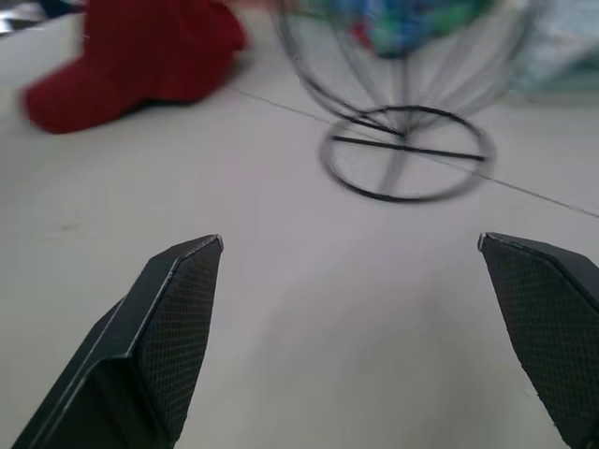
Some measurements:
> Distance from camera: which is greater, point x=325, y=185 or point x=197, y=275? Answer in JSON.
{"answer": "point x=325, y=185"}
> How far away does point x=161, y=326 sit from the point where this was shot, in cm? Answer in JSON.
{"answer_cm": 6.4}
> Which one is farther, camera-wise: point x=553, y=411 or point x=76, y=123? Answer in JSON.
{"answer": "point x=76, y=123"}
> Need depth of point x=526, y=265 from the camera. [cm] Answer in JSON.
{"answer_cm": 8.1}
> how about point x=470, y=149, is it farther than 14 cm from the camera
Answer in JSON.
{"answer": true}
